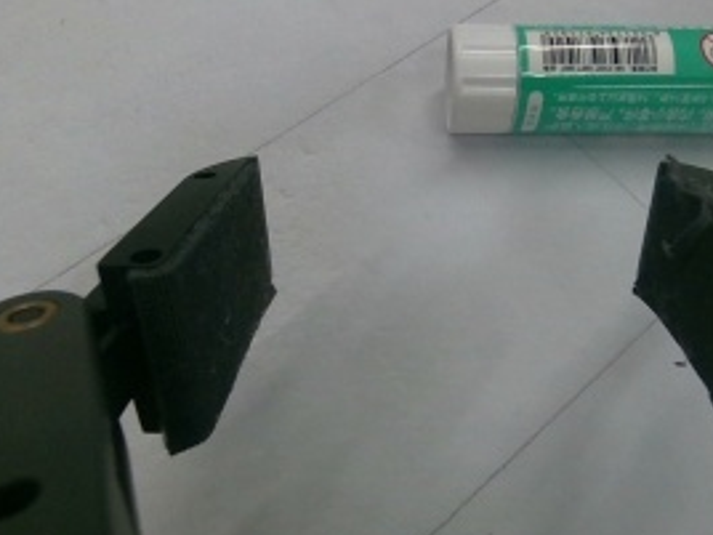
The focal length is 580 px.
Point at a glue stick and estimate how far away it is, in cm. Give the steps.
Pixel: (541, 78)
Opposite edges: (663, 130), (664, 27)
Apparent size = √((664 − 663)² + (130 − 27)²) = 103 px
Actual size ≈ 2.3 cm
Distance from the camera = focal length × actual size / apparent size = 580 × 2.3 / 103 = 13.0 cm
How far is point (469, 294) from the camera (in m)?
0.130
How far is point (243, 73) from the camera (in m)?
0.153
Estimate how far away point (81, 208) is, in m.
0.136
